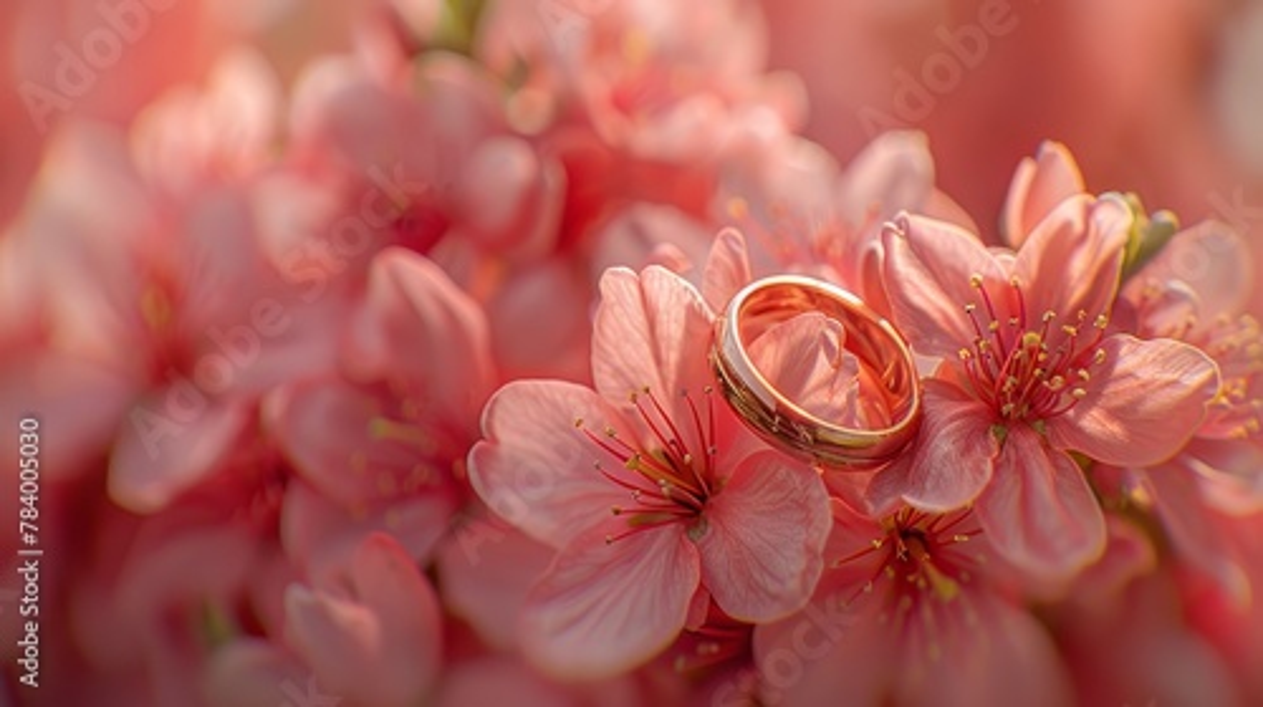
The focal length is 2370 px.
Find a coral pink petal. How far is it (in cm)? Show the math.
Pixel: (610, 604)
Opposite edges: (526, 655), (695, 549)
Size in pixels = √((695 − 526)² + (655 − 549)²) = 199 px
Actual size ≈ 1.9 cm
Depth = focal length × actual size / size in pixels = 2370 × 1.9 / 199 = 22.6 cm
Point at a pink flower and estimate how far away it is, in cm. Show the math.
Pixel: (642, 491)
Opposite edges: (607, 273), (673, 637)
Size in pixels = √((673 − 607)² + (637 − 273)²) = 370 px
Actual size ≈ 3.5 cm
Depth = focal length × actual size / size in pixels = 2370 × 3.5 / 370 = 22.4 cm
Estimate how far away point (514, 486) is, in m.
0.229
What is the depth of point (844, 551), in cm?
22.1
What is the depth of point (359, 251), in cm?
27.3
